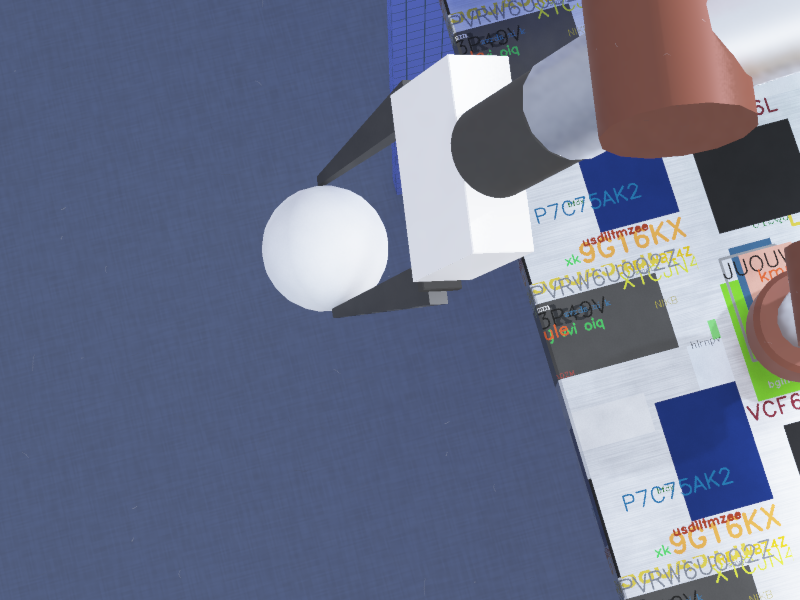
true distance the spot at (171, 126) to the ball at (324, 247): 1298 millimeters.
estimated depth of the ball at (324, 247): 902 millimeters.
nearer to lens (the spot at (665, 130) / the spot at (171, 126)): The spot at (665, 130).
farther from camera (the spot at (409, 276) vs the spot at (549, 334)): The spot at (549, 334).
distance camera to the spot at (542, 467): 2058 millimeters.
